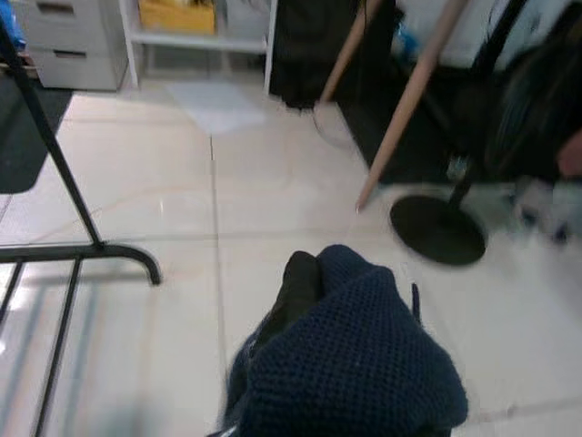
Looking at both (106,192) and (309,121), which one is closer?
(106,192)

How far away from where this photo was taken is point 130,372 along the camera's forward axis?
740 millimetres

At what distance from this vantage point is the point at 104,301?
2.721 feet

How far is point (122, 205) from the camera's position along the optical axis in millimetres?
1007

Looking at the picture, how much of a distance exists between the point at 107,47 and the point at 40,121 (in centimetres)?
80.3

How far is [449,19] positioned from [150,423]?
1030mm

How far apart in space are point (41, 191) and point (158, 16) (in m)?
0.69

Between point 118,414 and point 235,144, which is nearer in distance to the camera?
point 118,414

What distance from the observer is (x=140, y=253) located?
82.4 cm

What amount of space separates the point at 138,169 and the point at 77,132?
10.26 inches

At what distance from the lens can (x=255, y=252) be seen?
97.6 centimetres

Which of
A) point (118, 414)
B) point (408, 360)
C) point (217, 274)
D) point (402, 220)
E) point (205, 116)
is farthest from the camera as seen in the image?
point (205, 116)

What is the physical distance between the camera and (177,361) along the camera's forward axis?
2.520ft

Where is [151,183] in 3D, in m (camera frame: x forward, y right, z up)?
(1.072, -0.420, 0.101)

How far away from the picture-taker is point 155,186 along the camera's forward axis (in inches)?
42.01

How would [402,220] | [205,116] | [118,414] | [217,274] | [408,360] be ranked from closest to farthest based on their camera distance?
1. [408,360]
2. [118,414]
3. [217,274]
4. [402,220]
5. [205,116]

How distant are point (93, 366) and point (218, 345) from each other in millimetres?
248

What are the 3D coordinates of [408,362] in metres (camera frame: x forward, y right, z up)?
(0.060, 0.018, -0.024)

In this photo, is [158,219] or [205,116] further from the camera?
[205,116]

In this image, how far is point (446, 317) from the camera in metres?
0.90

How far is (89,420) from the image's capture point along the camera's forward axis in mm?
674

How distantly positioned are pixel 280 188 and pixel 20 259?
2.191 feet

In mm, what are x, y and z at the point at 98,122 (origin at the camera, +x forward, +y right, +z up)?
(1202, -645, 313)
